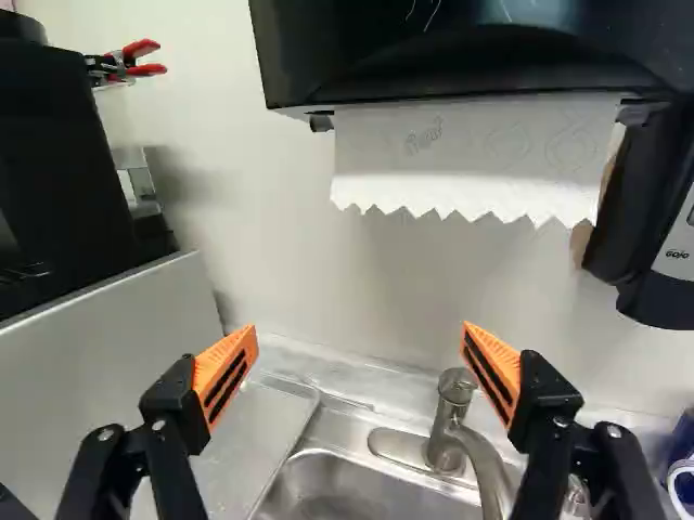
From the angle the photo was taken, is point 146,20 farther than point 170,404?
Yes

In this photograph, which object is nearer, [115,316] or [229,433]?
[115,316]

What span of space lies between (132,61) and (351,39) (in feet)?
1.27

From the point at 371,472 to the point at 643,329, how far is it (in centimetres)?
47.2

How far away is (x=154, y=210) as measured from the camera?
0.45 m

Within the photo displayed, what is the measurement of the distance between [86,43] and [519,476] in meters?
1.10

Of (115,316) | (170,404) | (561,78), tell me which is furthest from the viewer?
(115,316)

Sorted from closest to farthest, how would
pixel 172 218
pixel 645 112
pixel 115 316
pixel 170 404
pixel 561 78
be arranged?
pixel 170 404 < pixel 561 78 < pixel 645 112 < pixel 115 316 < pixel 172 218

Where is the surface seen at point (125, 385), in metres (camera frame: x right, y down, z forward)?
(-0.356, 0.171, 0.390)

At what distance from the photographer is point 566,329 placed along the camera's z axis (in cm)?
39.9

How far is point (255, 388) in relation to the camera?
1.921 feet

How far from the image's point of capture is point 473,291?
42.4 centimetres

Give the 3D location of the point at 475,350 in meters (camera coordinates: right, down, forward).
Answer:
(0.072, 0.048, 0.160)

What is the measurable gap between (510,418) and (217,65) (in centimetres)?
57.6

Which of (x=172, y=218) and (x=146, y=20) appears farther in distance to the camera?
(x=172, y=218)

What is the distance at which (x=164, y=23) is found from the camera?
40.6cm

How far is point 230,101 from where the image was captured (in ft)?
1.39

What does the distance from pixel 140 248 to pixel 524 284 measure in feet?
1.98

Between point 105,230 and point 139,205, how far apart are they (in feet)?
0.27

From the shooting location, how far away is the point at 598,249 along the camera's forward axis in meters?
0.32

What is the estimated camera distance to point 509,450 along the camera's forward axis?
0.46 meters

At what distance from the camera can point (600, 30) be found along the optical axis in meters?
0.12

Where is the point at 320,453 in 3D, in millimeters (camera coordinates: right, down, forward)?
(-68, 323, 464)
